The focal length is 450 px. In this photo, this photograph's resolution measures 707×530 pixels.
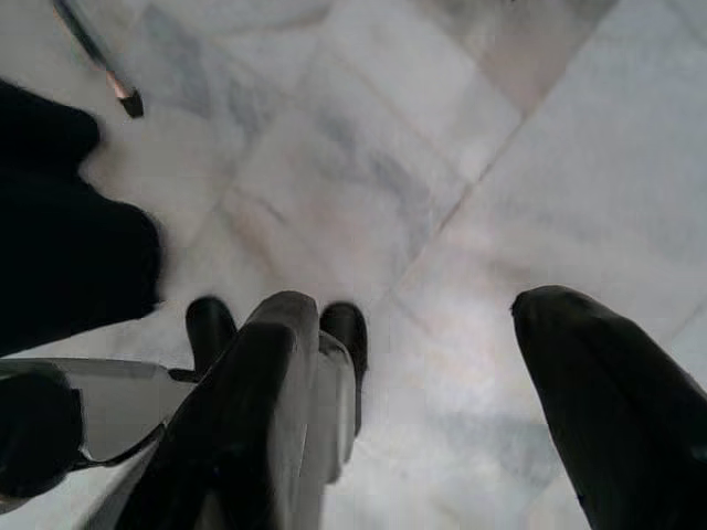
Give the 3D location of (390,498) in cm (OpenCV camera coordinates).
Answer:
(5.1, 33.7, 62.9)

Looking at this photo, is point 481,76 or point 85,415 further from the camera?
point 481,76

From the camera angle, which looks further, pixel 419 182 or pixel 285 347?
pixel 419 182

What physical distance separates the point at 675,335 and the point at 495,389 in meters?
0.241

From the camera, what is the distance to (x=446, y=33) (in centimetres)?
59.9

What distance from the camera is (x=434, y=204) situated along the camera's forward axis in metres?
0.605

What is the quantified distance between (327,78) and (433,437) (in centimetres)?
51.9

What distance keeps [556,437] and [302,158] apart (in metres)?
0.579

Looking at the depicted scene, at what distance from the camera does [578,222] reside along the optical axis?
58.5cm

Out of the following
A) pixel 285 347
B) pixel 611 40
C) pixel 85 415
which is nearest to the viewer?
pixel 285 347

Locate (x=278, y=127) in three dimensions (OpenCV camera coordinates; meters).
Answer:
(-0.106, -0.187, 0.627)

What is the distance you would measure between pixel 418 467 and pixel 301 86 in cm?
55.7

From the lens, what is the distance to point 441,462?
618 mm

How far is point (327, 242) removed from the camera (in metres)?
0.624

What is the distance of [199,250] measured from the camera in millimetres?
645

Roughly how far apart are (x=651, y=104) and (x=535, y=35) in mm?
173

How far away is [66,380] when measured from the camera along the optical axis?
332 mm

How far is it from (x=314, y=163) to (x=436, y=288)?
9.51 inches

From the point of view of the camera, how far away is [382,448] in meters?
0.628

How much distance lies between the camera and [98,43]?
57.5 centimetres

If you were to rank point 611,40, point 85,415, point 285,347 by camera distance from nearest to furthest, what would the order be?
point 285,347 → point 85,415 → point 611,40

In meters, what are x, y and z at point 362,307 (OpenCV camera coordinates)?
(0.011, 0.065, 0.620)
